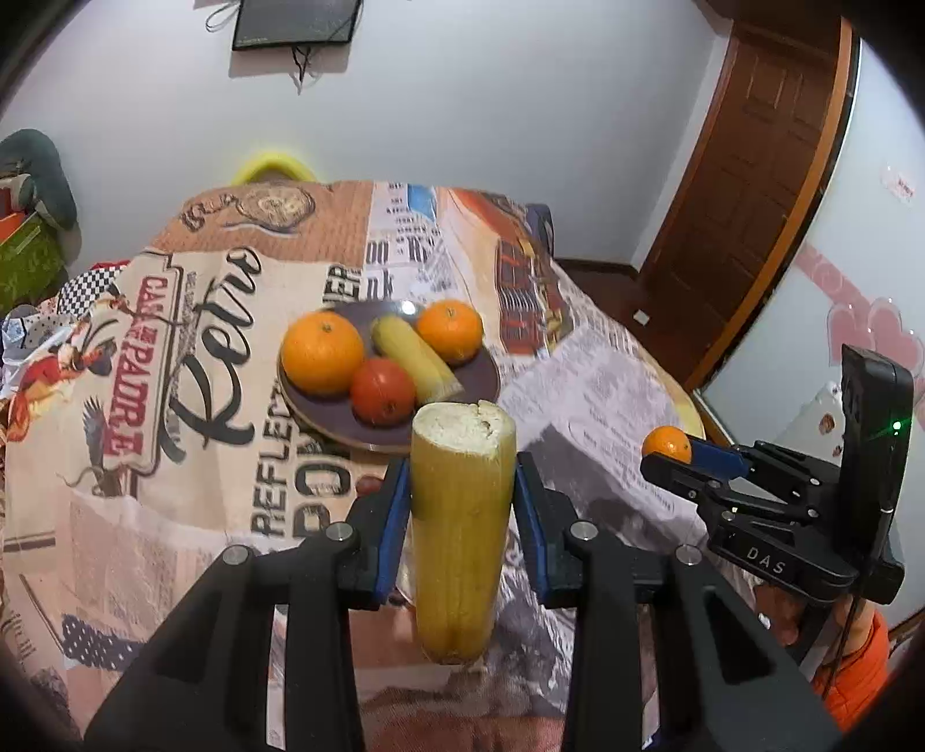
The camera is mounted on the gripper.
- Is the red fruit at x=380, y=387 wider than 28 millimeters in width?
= Yes.
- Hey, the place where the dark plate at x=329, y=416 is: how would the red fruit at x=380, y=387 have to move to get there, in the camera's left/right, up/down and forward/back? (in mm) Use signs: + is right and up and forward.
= [-43, -22, +10]
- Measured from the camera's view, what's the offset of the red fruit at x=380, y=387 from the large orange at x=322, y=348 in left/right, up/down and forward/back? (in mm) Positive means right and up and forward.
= [+45, -28, -2]
